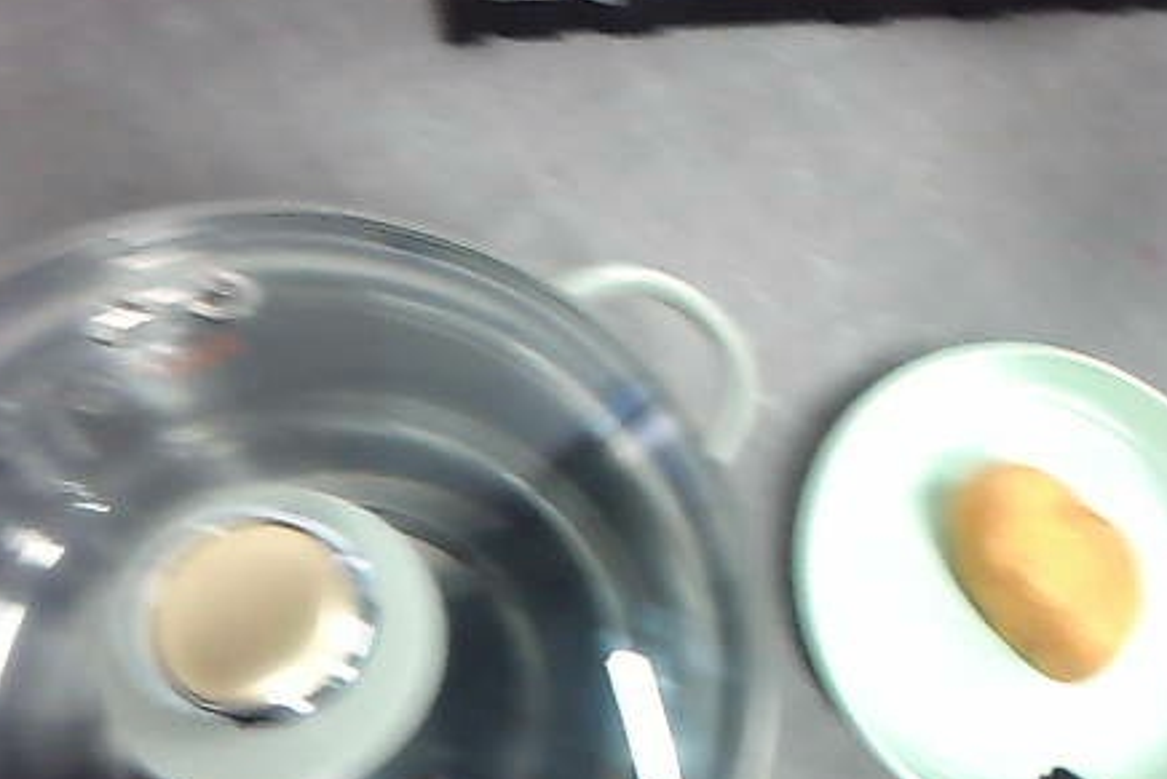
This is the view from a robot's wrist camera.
Cropping in from just one edge, from which edge, bottom or top, would the potato survive longer than the looped handle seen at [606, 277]? Answer in JSON. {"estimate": "top"}
If the image were wrongly displayed as its mirror image, which way would one look from the potato to find the looped handle, left or right? Answer in JSON. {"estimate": "right"}
Sliding the camera sideways to centre the potato, which way should it move, left or right? Answer in JSON. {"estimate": "right"}
